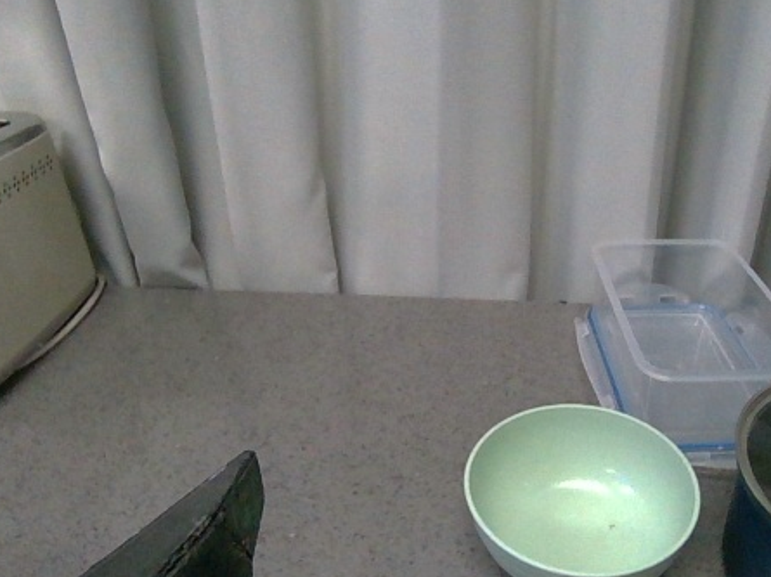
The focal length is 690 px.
the green bowl seen at (x=581, y=496) lateral offset from the jaws (inches; use signs: + is right):
+2
the green bowl seen at (x=581, y=496) depth along approach from the gripper tips (inches):
10
